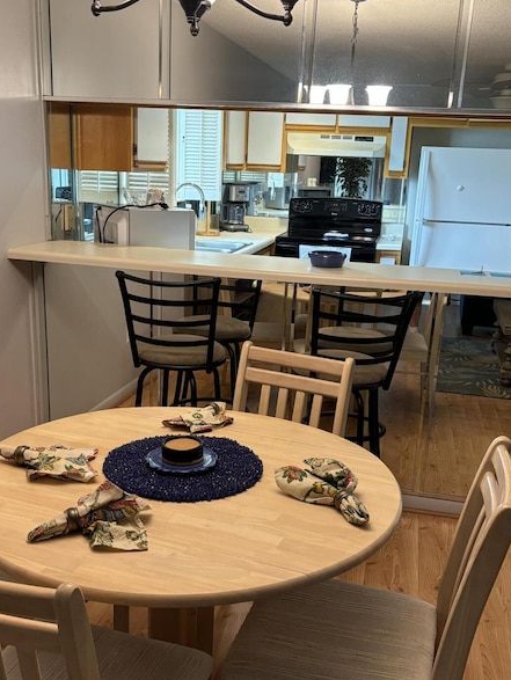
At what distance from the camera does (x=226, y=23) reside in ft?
11.2

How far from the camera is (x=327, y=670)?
1419mm

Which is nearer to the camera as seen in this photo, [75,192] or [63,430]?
[63,430]

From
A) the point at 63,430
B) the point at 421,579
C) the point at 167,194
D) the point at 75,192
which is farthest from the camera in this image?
the point at 167,194

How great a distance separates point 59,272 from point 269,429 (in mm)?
1959

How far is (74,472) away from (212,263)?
1.71 meters

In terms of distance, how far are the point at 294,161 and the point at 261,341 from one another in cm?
316

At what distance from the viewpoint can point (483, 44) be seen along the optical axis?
3.02 meters

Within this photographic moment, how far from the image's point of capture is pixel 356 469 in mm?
1760

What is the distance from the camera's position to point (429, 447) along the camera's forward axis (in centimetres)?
315

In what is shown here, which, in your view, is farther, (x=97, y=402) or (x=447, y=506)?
(x=97, y=402)

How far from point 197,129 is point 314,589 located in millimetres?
4222

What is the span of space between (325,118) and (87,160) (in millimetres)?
2668

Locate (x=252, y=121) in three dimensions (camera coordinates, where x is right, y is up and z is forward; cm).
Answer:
(-3, 177, 581)

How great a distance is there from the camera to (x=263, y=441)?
192 centimetres

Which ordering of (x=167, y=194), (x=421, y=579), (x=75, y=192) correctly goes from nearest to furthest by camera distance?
1. (x=421, y=579)
2. (x=75, y=192)
3. (x=167, y=194)

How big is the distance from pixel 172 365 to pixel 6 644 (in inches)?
85.7

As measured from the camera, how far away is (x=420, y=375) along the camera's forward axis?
10.1 ft

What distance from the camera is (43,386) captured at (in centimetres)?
356

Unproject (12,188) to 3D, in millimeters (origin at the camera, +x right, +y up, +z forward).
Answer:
(-1101, 684, 3222)

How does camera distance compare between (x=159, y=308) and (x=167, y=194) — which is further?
(x=167, y=194)

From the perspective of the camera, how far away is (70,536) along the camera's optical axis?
1370 mm

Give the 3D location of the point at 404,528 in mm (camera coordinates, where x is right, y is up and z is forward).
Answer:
(634, -802, 2972)
